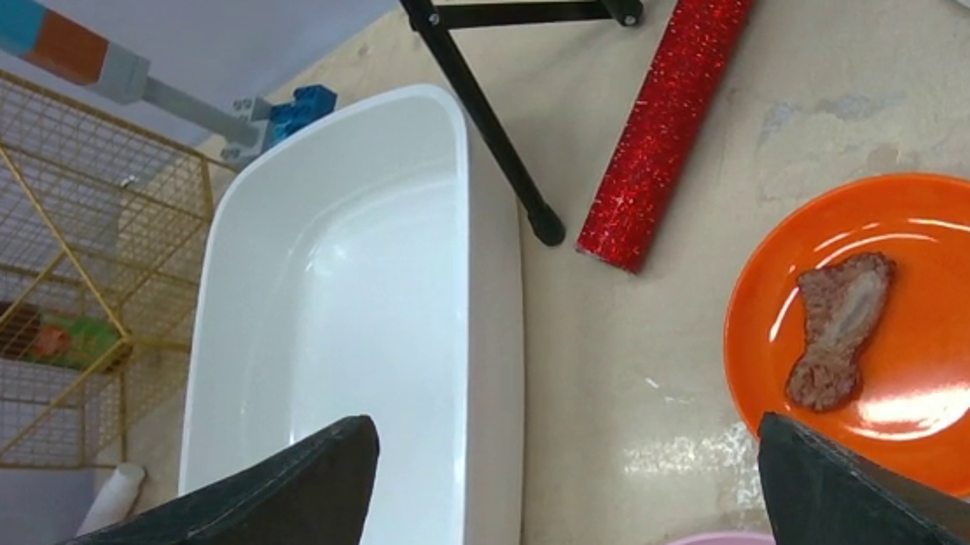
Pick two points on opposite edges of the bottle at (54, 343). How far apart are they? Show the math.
Physical size ≈ 4.4 cm
Endpoints: (51, 364), (59, 315)
Apparent size = √((59 − 51)² + (364 − 315)²) = 50 px
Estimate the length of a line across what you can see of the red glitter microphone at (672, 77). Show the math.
Physical size ≈ 3.8 cm
Endpoints: (650, 67), (712, 96)
Apparent size = √((712 − 650)² + (96 − 67)²) = 68 px
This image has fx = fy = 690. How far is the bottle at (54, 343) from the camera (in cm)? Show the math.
Depth = focal length × physical size ÷ apparent size = 690 × 4.4 ÷ 50 = 60.7 cm
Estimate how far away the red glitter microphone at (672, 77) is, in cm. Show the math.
Depth = focal length × physical size ÷ apparent size = 690 × 3.8 ÷ 68 = 38.6 cm
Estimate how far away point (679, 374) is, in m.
0.38
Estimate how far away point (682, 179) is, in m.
0.40
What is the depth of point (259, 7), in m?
0.62
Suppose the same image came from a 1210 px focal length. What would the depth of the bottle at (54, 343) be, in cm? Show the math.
Depth = focal length × physical size ÷ apparent size = 1210 × 4.4 ÷ 50 = 106.5 cm
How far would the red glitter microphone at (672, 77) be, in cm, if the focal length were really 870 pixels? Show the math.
Depth = focal length × physical size ÷ apparent size = 870 × 3.8 ÷ 68 = 48.6 cm
